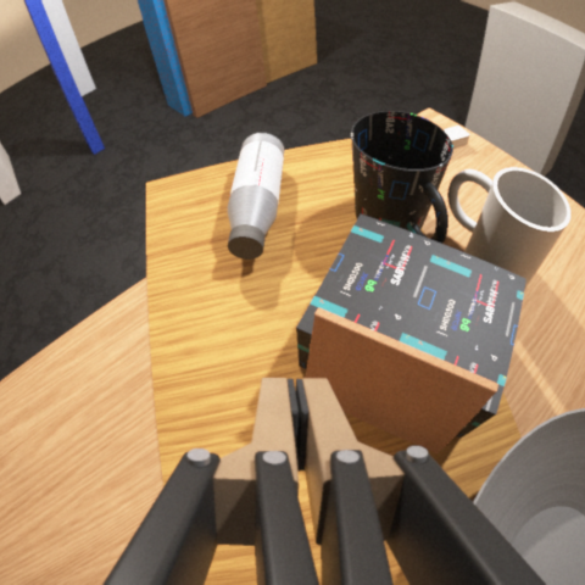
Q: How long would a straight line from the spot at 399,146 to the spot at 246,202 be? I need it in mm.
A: 151
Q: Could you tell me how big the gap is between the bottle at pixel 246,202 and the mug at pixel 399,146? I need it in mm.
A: 68
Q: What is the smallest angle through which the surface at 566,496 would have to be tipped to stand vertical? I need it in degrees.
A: 54
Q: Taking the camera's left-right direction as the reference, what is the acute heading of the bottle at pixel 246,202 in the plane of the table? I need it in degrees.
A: 86
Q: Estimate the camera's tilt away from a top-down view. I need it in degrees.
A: 33
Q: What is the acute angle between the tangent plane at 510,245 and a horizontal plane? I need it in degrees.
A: 90
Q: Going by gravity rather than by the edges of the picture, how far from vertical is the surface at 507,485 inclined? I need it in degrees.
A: 49
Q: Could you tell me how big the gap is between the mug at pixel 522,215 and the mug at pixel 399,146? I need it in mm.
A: 9
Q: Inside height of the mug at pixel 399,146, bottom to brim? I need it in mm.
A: 85
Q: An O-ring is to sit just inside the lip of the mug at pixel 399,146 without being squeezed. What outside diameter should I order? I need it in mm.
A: 81
